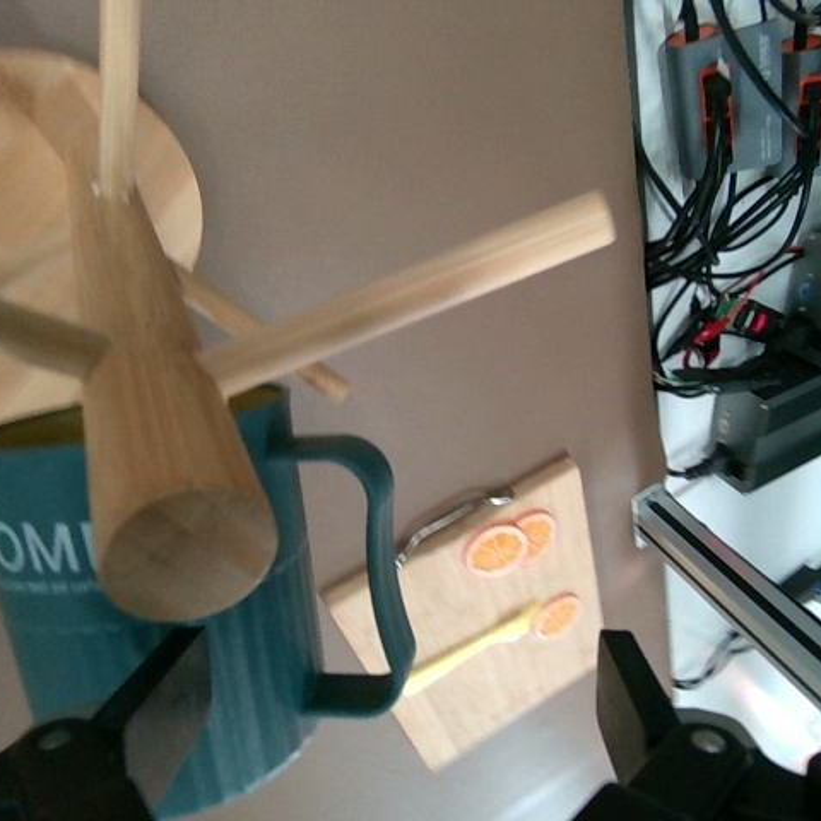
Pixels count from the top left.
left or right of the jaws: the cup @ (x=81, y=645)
left

